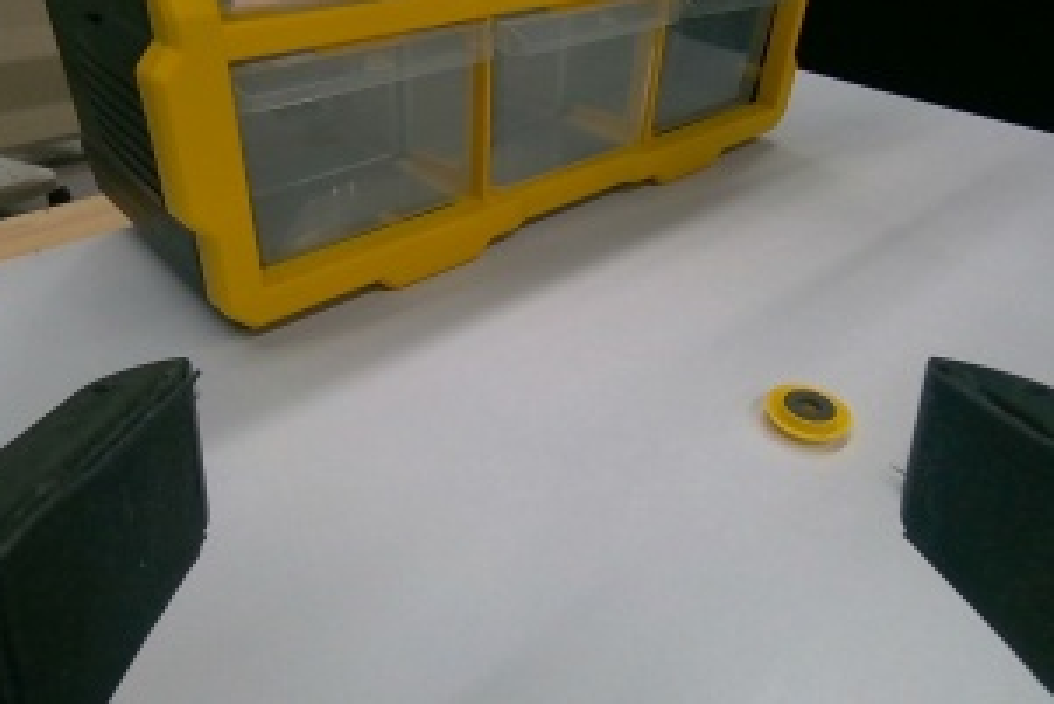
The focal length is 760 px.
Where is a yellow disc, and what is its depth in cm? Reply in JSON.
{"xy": [807, 411], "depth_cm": 26.8}
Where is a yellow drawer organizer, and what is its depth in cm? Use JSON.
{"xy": [362, 89], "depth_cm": 30.0}
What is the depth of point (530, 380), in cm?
29.1
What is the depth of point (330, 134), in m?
0.300
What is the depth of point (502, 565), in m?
0.219
